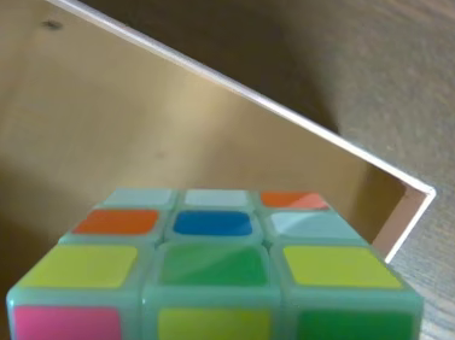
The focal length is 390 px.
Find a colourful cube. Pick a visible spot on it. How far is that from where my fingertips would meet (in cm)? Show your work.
Where the fingertips would meet: at (198, 308), depth: about 9.5 cm
Colourful cube: at (351, 305), depth: about 5.4 cm
Forward = object depth - fingertip depth = 5.4 - 9.5 = -4.1 cm
Right of the fingertips: about 2.1 cm
Down from the fingertips: about -1.5 cm
Total distance = sqrt(forward^2 + right^2 + down^2) = sqrt((-4.1)^2 + 2.1^2 + (-1.5)^2) = 4.8 cm
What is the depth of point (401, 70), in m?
0.22
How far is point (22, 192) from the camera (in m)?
0.24
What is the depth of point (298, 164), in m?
0.23
